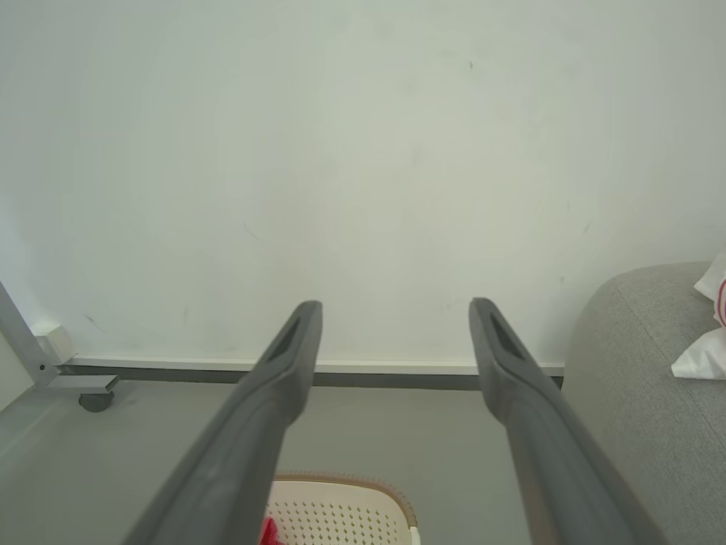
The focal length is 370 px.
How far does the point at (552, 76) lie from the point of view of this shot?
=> That's 0.473 meters.
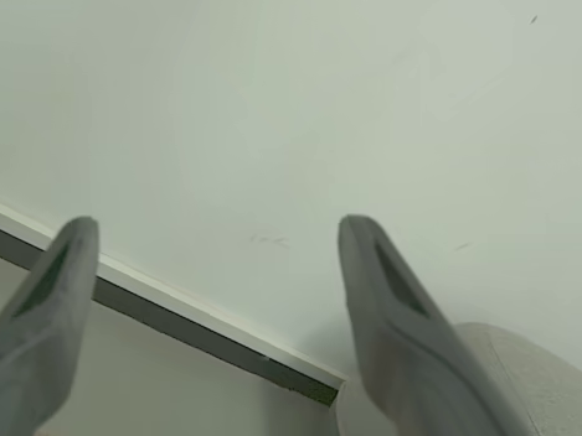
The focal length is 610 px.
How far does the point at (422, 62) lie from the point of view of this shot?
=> That's 0.638 meters.
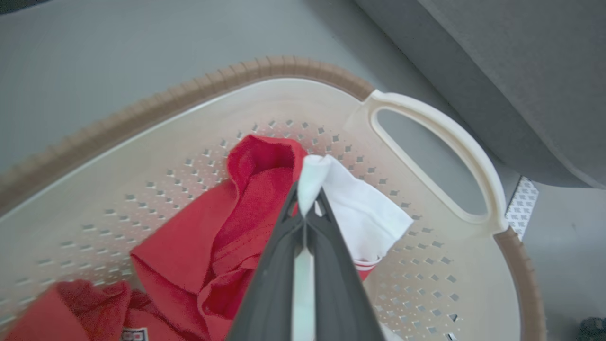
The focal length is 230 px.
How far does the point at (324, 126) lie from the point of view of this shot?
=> That's 0.152 meters.
